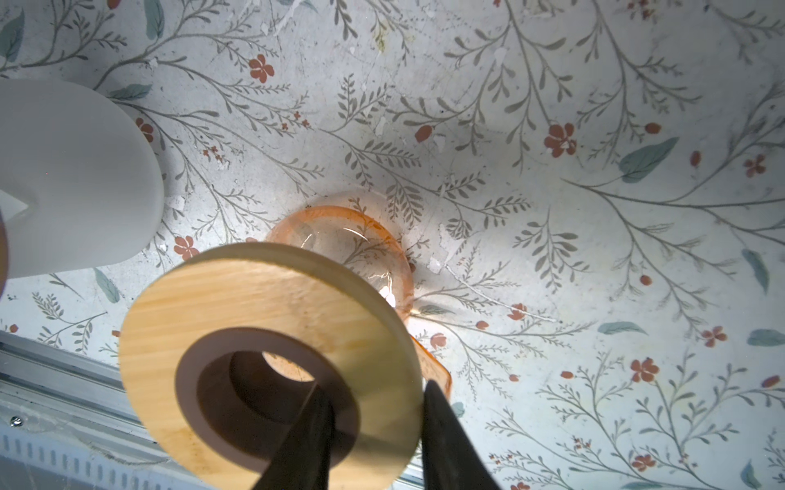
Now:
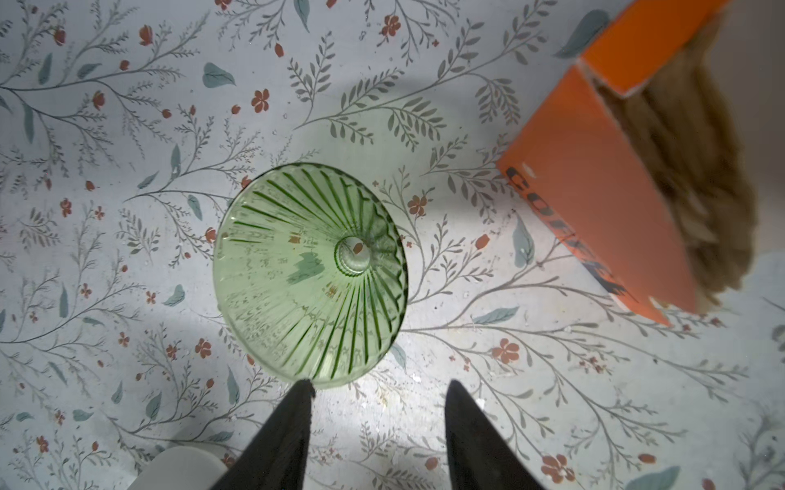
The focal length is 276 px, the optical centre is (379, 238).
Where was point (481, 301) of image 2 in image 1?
out of view
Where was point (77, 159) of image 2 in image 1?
out of view
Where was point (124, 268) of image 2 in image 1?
out of view
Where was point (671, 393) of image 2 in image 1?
[706, 51]
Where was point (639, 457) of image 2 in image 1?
[646, 127]
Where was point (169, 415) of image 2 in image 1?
[41, 53]
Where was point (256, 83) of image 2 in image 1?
out of view
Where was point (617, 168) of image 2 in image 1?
out of view
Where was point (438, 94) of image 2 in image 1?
out of view
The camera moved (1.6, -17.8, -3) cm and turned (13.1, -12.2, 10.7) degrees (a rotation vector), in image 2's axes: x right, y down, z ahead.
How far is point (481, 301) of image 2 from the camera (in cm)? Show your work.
Match in image 1: out of view, so can't triangulate
Estimated depth ≈ 18.1 cm
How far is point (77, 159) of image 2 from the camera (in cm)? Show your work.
Match in image 1: out of view, so can't triangulate
Estimated depth ≈ 26.3 cm
